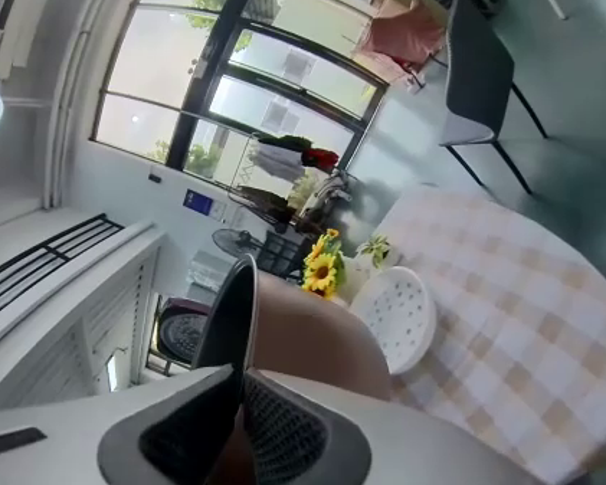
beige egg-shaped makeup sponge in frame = false
the spot at pixel (172, 112) compared to the spot at pixel (77, 281), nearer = the spot at pixel (77, 281)
white perforated steamer tray position in the image = (395, 317)
